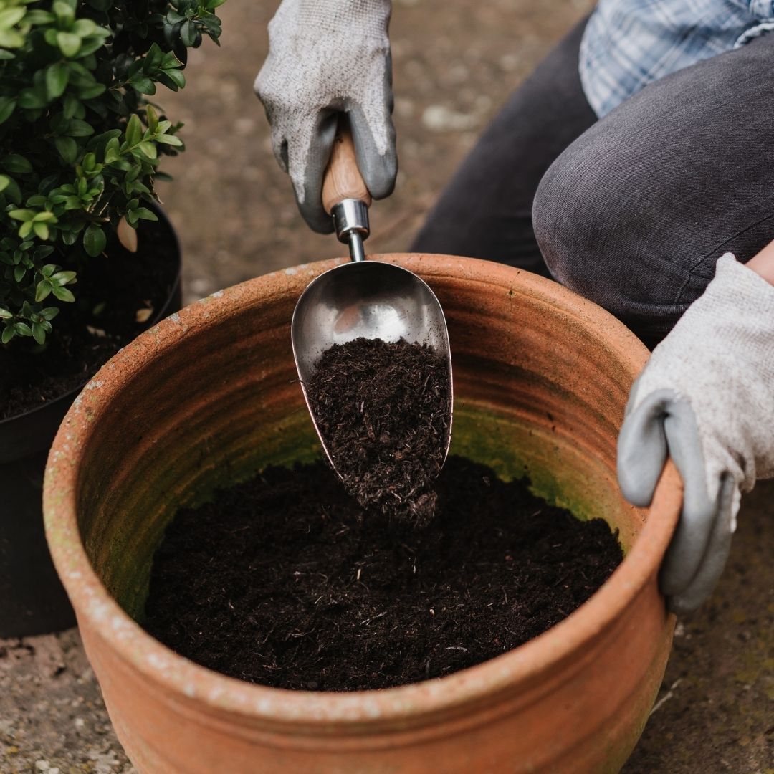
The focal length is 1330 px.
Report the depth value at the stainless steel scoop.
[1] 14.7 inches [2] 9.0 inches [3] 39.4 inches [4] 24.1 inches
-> [3] 39.4 inches
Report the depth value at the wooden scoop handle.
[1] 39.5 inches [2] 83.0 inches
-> [1] 39.5 inches
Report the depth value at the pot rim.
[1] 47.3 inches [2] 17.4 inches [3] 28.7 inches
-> [3] 28.7 inches
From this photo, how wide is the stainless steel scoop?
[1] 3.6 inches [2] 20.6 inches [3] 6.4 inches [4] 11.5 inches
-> [1] 3.6 inches
